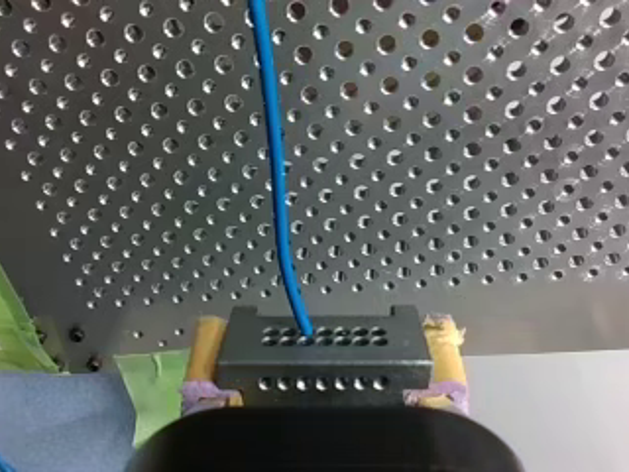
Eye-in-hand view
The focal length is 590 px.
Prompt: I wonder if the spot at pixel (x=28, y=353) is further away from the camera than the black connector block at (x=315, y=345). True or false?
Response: true

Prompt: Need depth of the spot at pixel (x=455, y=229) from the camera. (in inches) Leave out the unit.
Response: 13.6

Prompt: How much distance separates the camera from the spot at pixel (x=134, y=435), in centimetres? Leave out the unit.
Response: 48.0

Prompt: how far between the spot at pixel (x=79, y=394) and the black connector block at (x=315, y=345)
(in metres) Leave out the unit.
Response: 0.404

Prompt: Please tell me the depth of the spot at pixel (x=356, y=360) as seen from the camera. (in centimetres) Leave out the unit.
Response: 10.8

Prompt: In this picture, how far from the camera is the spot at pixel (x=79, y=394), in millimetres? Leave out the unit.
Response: 458

